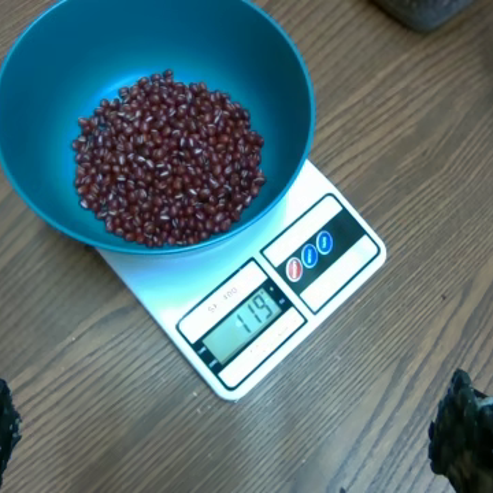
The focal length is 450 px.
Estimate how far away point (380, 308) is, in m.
0.311
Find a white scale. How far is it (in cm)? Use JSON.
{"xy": [238, 296], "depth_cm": 28.8}
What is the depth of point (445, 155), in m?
0.350
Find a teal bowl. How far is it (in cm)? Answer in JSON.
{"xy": [96, 43], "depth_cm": 27.4}
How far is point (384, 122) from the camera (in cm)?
35.5
